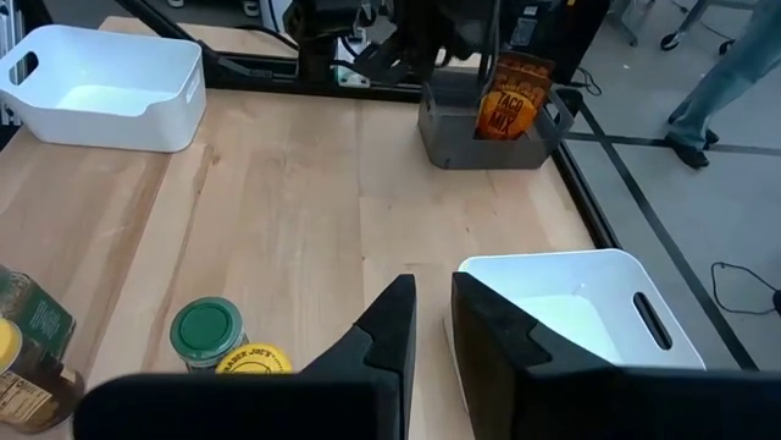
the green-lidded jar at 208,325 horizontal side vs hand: Left.
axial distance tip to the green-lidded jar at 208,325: 12.6 centimeters.
